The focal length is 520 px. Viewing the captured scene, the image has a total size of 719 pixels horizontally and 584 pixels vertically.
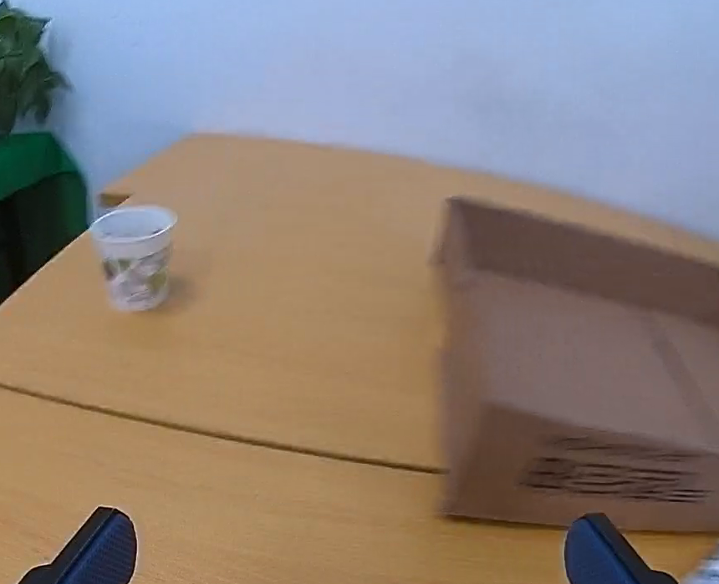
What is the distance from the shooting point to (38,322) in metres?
0.363

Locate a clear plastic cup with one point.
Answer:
(135, 268)

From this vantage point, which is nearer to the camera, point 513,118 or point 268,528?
point 268,528

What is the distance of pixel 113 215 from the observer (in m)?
0.389

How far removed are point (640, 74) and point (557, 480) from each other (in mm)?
942

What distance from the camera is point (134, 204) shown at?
1.951 ft

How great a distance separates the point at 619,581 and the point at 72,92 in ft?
3.852

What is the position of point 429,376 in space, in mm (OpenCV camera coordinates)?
(52, 62, 379)

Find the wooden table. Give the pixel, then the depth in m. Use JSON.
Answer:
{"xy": [262, 367], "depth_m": 0.359}

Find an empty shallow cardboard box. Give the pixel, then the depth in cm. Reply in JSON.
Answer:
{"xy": [614, 358], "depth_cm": 43.4}

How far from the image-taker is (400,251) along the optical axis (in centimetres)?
56.7

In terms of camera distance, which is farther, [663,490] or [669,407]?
[669,407]

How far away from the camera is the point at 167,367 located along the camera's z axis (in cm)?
34.3

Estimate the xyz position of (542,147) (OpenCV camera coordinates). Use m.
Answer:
(0.360, -0.295, 0.956)

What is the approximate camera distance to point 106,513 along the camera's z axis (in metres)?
0.092

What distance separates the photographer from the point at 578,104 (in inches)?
35.56

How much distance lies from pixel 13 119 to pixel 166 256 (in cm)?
80.6

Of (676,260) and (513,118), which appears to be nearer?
(676,260)

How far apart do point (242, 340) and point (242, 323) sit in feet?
0.070

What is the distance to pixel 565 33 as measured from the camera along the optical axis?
837mm
